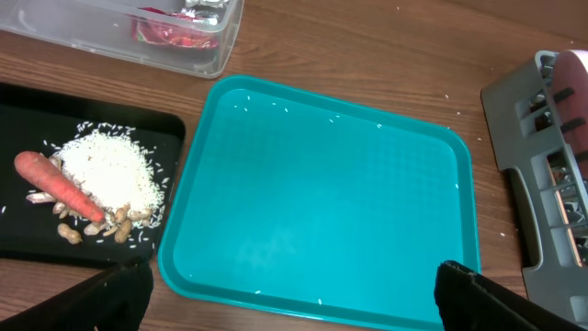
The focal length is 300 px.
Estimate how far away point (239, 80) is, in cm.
43.2
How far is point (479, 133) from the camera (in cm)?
51.0
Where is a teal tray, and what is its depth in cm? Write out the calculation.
Location: (323, 215)
Edge pixels: (182, 177), (479, 254)
Size in pixels = sqrt((479 - 182)^2 + (254 - 177)^2) = 307 px
Physical size ≈ 40.9 cm
Distance = focal length * physical size / size in pixels = 300 * 40.9 / 307 = 40.0 cm
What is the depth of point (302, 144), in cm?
42.9
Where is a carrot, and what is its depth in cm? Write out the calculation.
Location: (41, 174)
Edge pixels: (18, 155), (103, 219)
Size in pixels = sqrt((103 - 18)^2 + (219 - 155)^2) = 106 px
Physical size ≈ 11.2 cm
Distance = focal length * physical size / size in pixels = 300 * 11.2 / 106 = 31.7 cm
